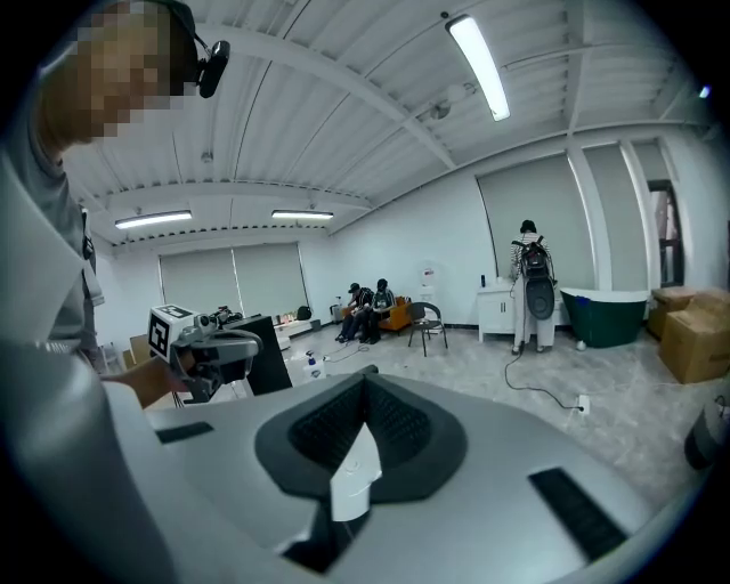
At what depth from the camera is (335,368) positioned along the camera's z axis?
2.30 metres

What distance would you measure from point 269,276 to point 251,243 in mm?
926

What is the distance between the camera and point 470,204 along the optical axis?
2325mm

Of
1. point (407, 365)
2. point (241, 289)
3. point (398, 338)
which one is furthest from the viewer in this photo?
point (241, 289)

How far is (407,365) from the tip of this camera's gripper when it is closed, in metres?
2.23

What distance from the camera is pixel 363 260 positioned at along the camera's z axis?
4078 millimetres

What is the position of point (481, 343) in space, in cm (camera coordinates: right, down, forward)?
(162.2, 75.6, 206.8)

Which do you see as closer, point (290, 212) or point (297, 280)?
point (290, 212)

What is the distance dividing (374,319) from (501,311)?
2.02 m

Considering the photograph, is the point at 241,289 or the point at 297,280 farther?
the point at 297,280

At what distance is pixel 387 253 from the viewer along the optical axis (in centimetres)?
357.5

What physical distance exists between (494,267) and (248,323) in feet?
10.30

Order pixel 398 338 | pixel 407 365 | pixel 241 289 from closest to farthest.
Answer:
pixel 407 365 → pixel 398 338 → pixel 241 289

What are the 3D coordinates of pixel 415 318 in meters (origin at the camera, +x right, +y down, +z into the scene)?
(0.749, 0.433, 2.475)

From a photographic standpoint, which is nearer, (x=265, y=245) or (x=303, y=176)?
(x=303, y=176)

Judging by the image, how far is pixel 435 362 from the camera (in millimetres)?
1971

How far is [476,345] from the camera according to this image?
2086mm

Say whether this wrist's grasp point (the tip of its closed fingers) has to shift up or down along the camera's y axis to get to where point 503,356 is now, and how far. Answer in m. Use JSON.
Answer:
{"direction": "down", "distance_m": 0.736}

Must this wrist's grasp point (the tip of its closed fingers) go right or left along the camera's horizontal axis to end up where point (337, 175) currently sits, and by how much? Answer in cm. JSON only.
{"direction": "left", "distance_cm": 42.2}

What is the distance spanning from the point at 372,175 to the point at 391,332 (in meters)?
2.87

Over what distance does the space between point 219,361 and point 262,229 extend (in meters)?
4.42

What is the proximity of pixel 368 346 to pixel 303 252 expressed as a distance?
9.962 feet

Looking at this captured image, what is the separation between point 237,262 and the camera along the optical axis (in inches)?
136.38

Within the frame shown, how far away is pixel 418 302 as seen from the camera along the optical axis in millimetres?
2529

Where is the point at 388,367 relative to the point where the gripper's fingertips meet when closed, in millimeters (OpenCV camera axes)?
(305, 960, 1994)

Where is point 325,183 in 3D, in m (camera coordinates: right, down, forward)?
(-0.639, -1.719, 2.476)

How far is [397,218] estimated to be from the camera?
3.26m
